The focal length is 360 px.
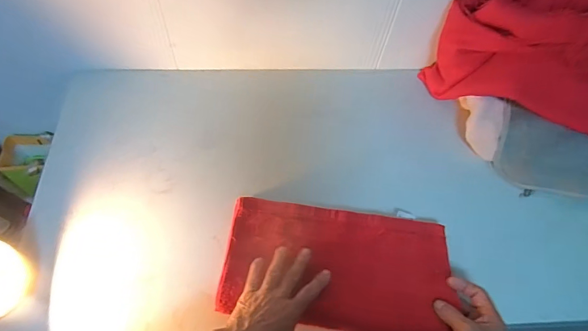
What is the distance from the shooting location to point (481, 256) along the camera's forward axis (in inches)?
26.70

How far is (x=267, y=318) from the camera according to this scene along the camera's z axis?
1.398 feet

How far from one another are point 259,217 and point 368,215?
16.7 centimetres

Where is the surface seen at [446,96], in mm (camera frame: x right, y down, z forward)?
(282, -126, 690)

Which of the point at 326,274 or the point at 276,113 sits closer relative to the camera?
the point at 326,274

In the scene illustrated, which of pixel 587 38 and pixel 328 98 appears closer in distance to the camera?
pixel 587 38

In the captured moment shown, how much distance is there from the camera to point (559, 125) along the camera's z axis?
58.7cm

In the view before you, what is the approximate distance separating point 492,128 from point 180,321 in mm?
582

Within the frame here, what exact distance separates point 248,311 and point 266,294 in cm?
3.3

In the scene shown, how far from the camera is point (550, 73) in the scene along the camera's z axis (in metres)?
0.56

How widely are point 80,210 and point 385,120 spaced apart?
22.45 inches

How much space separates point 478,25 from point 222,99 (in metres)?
0.46

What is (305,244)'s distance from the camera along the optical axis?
1.775 feet

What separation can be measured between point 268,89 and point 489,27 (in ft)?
1.29

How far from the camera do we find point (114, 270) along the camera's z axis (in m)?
0.53

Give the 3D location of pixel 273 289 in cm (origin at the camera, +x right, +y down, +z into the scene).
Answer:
(-2.8, 16.2, 46.7)

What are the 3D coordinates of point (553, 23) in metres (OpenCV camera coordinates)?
(0.371, -0.202, 0.546)

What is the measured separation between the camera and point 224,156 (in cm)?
67.6

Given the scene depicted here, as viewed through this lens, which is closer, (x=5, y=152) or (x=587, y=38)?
(x=587, y=38)

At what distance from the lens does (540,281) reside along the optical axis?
24.86 inches

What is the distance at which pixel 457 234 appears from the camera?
696mm

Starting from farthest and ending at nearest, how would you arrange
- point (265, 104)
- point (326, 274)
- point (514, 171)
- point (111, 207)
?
point (265, 104) → point (514, 171) → point (111, 207) → point (326, 274)

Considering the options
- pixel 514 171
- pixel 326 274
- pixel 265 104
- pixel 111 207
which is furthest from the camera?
pixel 265 104
